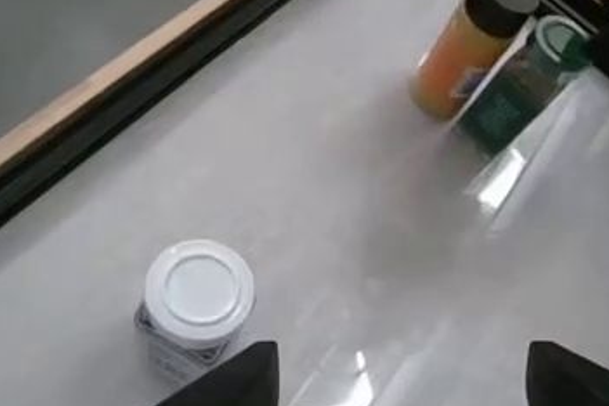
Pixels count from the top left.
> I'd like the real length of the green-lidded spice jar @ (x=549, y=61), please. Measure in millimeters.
I'd say 112 mm.
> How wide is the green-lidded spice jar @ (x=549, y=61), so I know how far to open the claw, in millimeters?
40 mm wide.
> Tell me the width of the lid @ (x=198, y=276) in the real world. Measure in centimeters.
Maybe 4.3 cm.
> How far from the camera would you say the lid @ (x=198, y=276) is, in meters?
I'd estimate 0.235 m.
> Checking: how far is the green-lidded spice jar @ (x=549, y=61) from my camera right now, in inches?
Roughly 14.6 in.
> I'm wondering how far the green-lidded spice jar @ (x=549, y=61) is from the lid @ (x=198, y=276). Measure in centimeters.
About 27.6 cm, straight-line.
